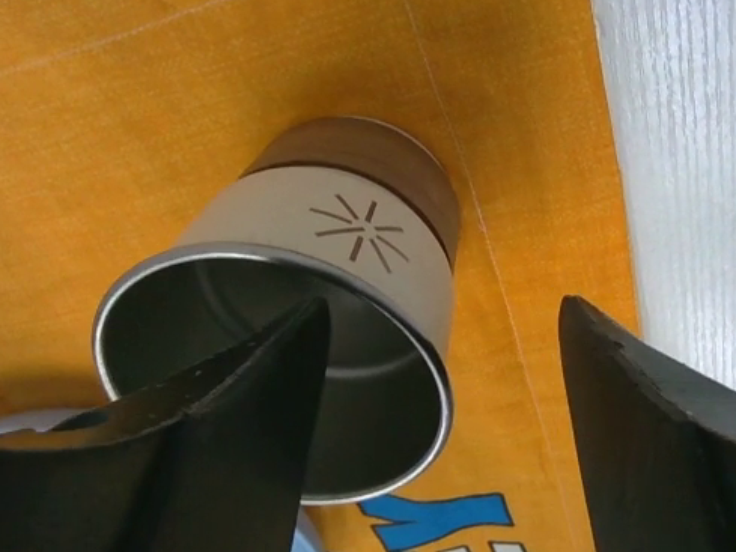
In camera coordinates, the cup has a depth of 127 mm.
